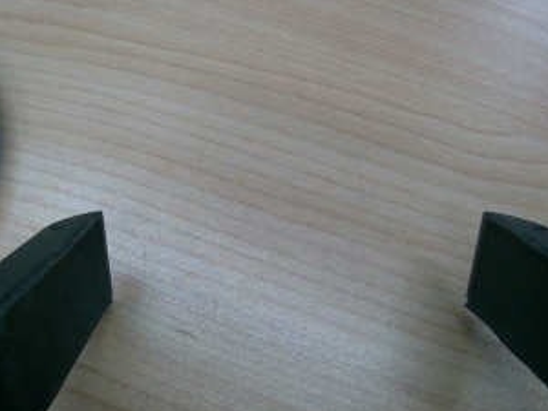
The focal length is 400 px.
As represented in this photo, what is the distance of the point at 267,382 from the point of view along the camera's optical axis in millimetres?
93

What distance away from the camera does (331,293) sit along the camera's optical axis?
0.10 m

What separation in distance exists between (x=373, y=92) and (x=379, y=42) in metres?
0.03

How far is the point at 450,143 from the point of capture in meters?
0.13

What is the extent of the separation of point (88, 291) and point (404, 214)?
0.09m

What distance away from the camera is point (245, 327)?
9.8 cm

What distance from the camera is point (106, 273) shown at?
8.5cm

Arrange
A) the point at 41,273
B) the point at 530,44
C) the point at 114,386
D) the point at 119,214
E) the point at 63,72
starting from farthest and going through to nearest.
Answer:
the point at 530,44 > the point at 63,72 > the point at 119,214 > the point at 114,386 > the point at 41,273

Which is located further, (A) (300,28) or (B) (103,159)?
(A) (300,28)

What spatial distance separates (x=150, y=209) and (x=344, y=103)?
73mm

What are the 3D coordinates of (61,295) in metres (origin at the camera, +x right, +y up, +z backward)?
(-0.037, -0.016, -0.067)

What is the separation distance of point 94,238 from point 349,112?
91 mm

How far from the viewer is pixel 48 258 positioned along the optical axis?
0.07 metres

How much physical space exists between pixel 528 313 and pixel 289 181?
6.7 centimetres

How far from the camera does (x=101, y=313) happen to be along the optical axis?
0.09 metres

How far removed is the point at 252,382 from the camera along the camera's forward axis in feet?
0.30

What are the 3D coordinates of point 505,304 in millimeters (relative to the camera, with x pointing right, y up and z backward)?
(46, -20, -81)

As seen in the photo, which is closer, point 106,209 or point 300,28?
point 106,209

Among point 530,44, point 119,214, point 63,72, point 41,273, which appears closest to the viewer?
point 41,273

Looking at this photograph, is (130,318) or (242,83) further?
(242,83)

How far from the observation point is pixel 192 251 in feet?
0.35

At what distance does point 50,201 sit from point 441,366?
11.2cm

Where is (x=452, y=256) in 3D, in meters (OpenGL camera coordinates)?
(0.049, -0.014, -0.112)
